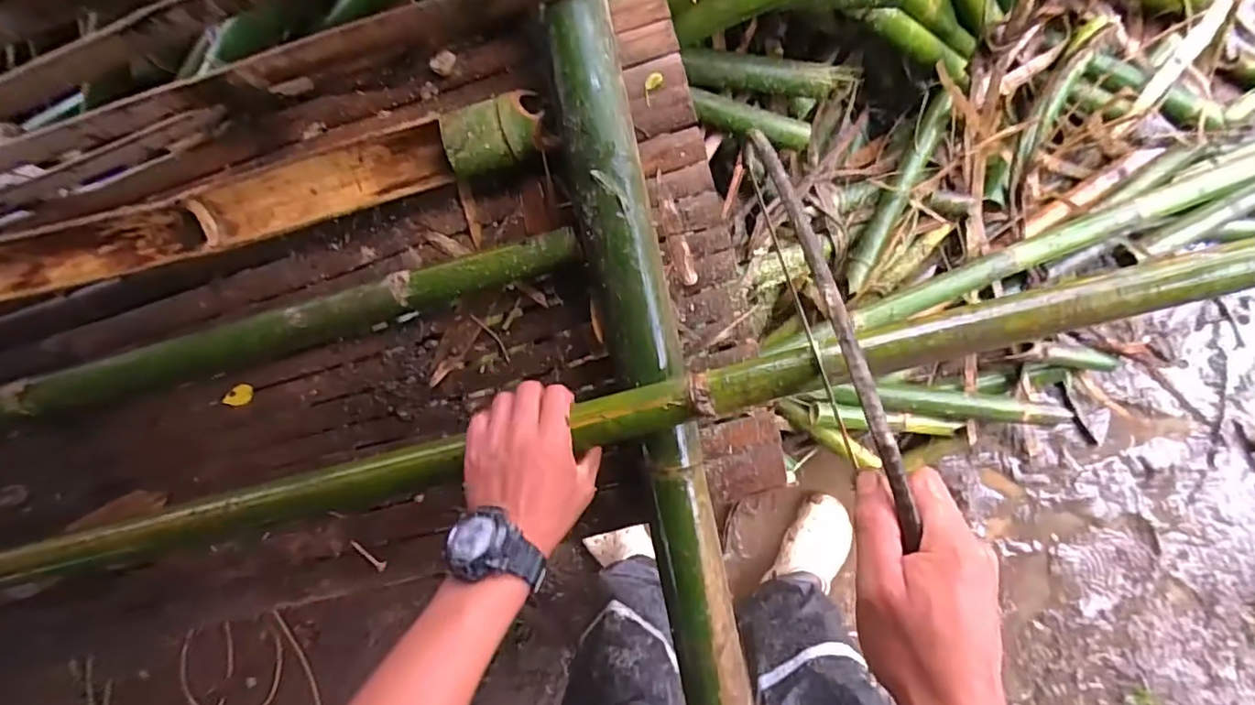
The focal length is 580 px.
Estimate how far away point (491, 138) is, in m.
0.489
